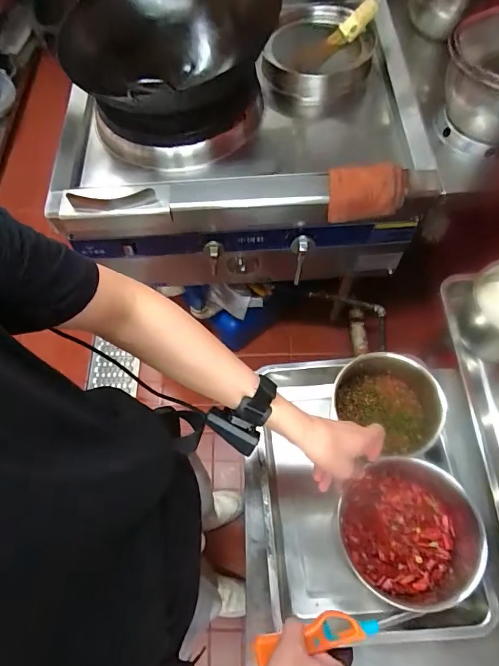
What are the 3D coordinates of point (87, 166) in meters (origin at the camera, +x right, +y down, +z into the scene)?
(-0.443, -0.448, 1.101)

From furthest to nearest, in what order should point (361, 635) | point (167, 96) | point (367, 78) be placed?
point (367, 78) > point (167, 96) > point (361, 635)

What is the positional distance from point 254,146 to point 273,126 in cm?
38.3

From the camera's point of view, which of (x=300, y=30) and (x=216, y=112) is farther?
(x=300, y=30)

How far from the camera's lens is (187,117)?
35.81 inches

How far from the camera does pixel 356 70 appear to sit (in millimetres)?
1090

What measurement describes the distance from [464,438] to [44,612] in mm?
684

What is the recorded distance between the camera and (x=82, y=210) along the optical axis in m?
0.925

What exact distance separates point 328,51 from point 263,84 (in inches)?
8.44

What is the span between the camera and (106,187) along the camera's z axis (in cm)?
107.1

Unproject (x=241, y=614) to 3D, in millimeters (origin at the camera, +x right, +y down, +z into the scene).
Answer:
(-26, 849, 1189)

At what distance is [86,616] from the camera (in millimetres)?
346

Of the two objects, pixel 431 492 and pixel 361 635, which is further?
pixel 431 492

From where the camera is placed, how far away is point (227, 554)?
1.308 m

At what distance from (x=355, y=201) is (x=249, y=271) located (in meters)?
0.358

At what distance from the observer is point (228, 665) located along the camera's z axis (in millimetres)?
1157

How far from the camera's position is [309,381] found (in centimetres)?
70.3

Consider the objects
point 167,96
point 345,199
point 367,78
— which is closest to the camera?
point 167,96

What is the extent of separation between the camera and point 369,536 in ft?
1.947

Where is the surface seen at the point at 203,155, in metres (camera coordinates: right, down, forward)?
(-0.125, -0.463, 1.081)

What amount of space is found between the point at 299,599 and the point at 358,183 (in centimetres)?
80.8

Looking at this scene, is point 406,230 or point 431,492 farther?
point 406,230

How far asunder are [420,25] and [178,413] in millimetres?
1225
